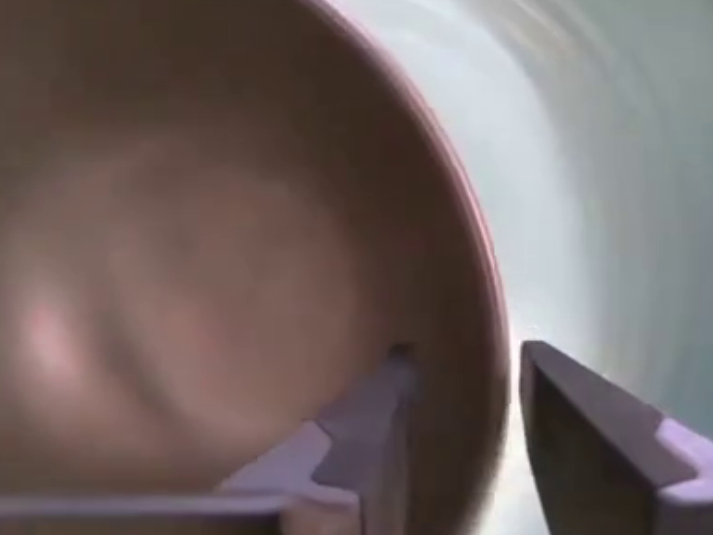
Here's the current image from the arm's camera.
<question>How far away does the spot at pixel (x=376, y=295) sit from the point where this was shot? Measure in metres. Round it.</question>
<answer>Its depth is about 0.14 m.</answer>
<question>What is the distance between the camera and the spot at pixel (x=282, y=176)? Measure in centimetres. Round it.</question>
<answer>Maybe 15 cm.</answer>
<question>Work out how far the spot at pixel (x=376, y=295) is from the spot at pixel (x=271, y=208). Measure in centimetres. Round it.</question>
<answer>The distance is about 3 cm.</answer>
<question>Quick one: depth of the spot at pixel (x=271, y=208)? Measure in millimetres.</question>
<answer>Roughly 153 mm from the viewpoint.</answer>
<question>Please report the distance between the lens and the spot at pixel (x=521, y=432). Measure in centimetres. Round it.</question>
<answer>18 cm.</answer>
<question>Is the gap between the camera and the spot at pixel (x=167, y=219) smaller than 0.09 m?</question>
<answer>No</answer>
